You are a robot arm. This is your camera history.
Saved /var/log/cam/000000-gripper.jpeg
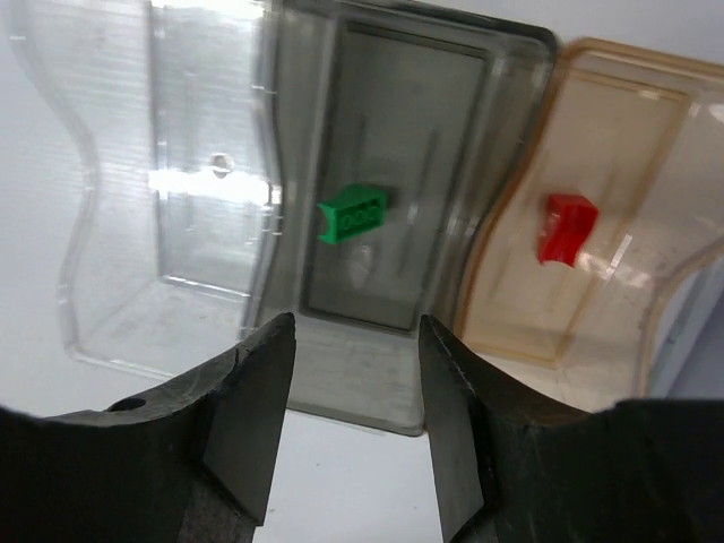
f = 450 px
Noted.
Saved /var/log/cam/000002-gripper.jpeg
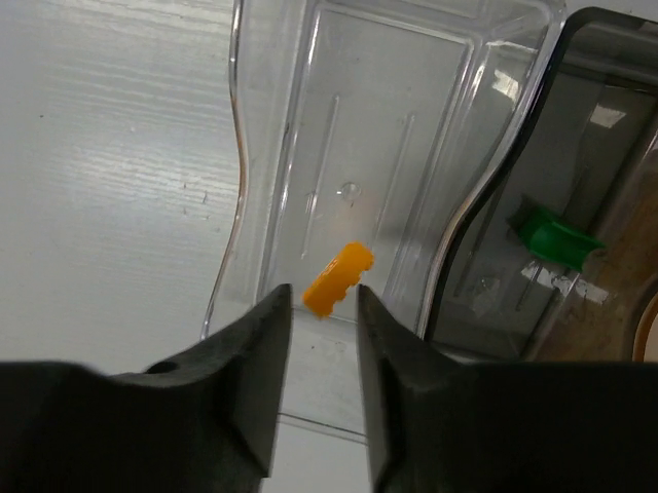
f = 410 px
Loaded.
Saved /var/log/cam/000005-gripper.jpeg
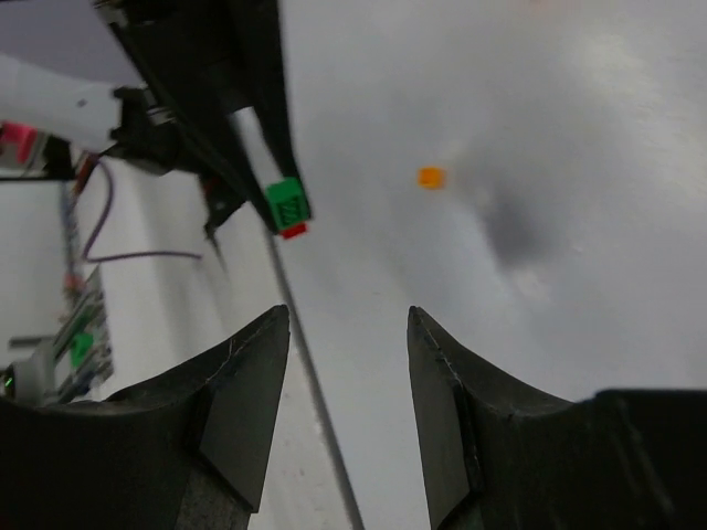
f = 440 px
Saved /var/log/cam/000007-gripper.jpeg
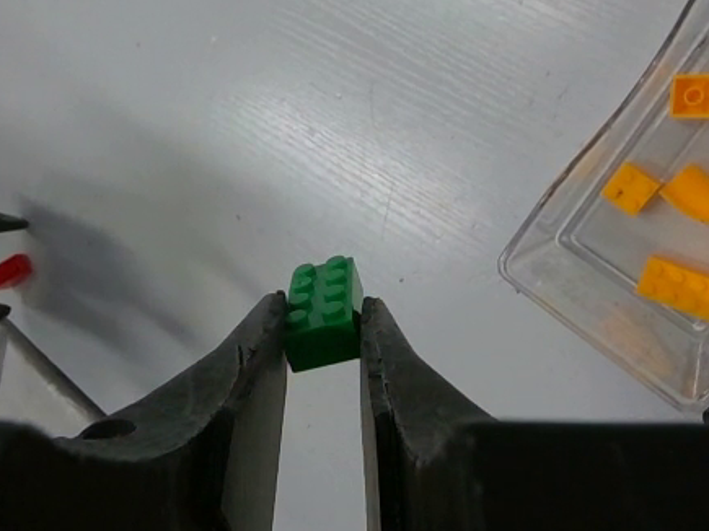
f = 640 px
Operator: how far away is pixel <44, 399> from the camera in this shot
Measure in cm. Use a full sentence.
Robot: From where the picture was taken, pixel <44, 399> is about 49.0 cm away.
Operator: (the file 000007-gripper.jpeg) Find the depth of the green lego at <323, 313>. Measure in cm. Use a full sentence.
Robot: The distance from the camera to the green lego at <323, 313> is 13.1 cm.
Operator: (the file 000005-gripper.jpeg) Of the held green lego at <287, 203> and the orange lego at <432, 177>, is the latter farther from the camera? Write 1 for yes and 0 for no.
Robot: 1
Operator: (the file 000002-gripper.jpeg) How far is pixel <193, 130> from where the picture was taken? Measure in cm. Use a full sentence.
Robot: Pixel <193, 130> is at a depth of 18.0 cm.
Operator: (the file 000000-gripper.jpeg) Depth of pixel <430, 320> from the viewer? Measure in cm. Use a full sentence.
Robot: Pixel <430, 320> sits 13.4 cm from the camera.
